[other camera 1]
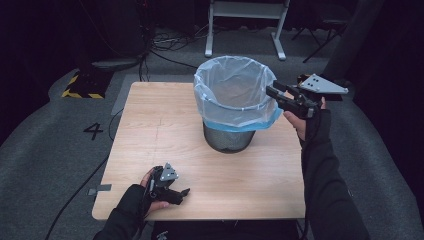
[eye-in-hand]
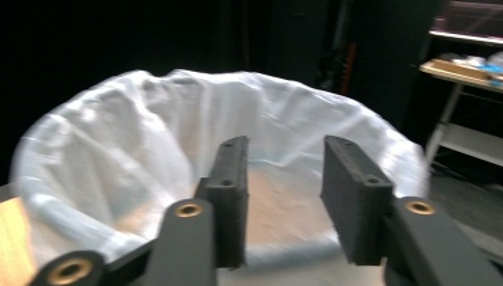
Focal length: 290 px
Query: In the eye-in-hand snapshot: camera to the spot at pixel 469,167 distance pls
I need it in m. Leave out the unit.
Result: 1.704
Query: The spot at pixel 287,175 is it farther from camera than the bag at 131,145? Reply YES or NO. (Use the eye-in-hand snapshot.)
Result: YES
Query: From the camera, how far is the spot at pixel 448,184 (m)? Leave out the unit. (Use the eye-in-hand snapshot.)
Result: 1.697
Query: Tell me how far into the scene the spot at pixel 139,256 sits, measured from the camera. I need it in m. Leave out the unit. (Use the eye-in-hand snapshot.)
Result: 0.064
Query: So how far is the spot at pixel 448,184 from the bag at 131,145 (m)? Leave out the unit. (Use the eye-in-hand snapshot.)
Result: 1.939
